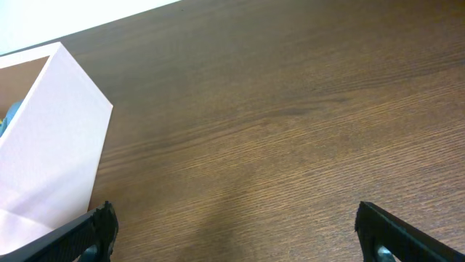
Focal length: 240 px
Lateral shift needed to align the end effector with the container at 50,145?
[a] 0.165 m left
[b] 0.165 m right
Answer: [a]
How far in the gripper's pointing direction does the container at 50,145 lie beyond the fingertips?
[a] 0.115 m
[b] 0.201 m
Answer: [a]
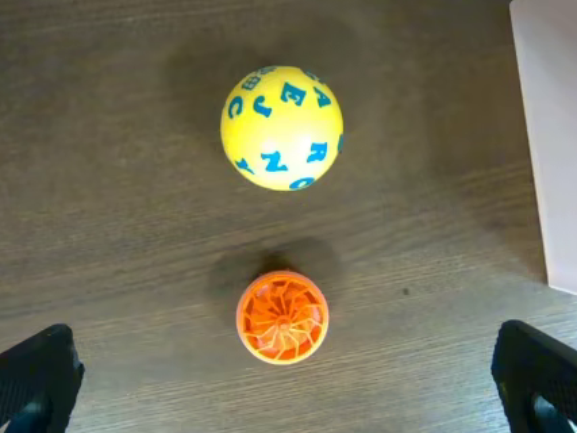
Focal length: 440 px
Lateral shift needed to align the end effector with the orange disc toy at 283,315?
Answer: 0.004 m left.
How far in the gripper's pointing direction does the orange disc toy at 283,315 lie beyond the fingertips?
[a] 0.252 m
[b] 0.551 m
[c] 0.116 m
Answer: [c]
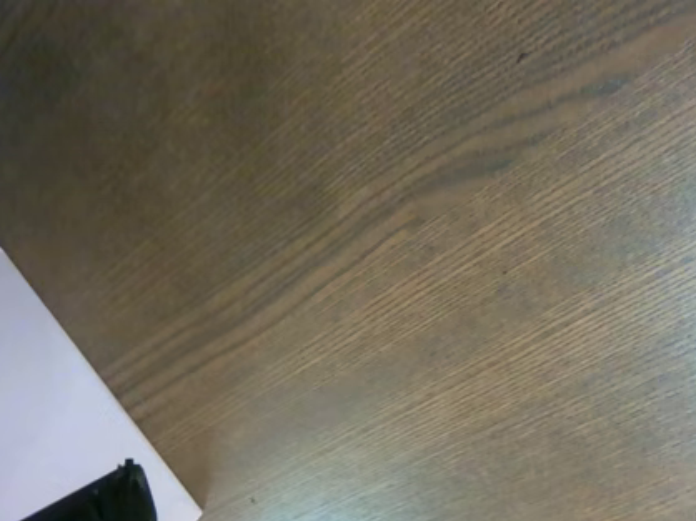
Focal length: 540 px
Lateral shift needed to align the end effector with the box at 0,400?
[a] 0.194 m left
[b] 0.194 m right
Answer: [a]
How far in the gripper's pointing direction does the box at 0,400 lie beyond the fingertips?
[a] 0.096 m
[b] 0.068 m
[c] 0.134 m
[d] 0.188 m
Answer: [c]
